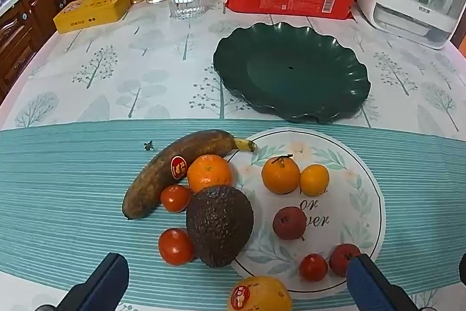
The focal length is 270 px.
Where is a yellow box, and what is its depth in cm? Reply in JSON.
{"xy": [104, 8], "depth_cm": 46.4}
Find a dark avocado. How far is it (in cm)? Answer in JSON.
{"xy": [220, 213], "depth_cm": 22.2}
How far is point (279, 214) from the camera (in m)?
0.256
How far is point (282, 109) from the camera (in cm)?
33.7
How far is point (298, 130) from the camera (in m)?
0.336
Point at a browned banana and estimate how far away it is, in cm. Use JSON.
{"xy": [169, 166], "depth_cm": 27.0}
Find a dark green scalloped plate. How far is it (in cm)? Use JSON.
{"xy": [292, 73], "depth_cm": 38.2}
